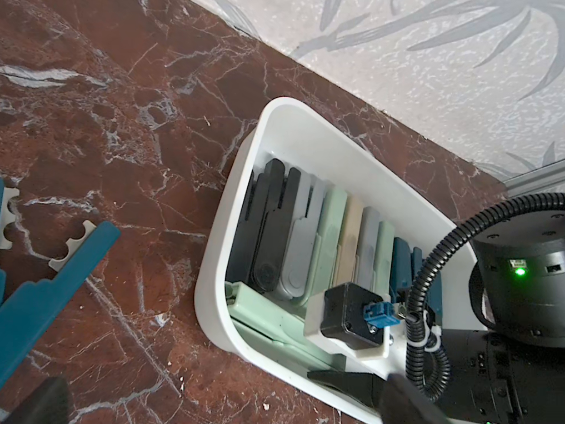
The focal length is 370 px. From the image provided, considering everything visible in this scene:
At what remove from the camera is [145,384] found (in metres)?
0.28

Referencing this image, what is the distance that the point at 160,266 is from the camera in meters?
0.32

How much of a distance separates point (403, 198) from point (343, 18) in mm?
247

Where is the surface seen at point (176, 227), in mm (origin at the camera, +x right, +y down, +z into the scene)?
(-100, 13, 340)

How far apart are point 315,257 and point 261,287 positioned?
3.06 inches

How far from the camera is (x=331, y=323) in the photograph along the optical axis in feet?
0.82

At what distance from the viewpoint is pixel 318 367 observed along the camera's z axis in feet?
1.16

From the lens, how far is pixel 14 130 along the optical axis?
0.27 meters

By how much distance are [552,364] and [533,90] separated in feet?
1.80

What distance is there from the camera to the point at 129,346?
0.28 metres

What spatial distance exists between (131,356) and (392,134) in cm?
52.2

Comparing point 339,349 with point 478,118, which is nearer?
point 339,349

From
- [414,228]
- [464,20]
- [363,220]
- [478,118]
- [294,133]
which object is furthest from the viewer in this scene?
[478,118]

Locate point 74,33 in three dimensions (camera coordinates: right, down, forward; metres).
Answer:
(-0.202, -0.162, 0.325)

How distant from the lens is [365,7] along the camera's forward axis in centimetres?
50.9

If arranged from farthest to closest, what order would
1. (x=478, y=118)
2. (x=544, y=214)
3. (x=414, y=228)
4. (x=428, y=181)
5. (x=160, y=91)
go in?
1. (x=478, y=118)
2. (x=428, y=181)
3. (x=414, y=228)
4. (x=160, y=91)
5. (x=544, y=214)

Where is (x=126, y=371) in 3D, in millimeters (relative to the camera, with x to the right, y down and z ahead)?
(-120, 114, 278)

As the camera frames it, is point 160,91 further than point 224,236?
Yes

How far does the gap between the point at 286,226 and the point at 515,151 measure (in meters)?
0.64

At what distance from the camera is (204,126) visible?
395 mm

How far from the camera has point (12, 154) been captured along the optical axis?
26.3cm

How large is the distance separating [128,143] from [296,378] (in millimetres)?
238

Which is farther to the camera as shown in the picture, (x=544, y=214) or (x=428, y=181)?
(x=428, y=181)
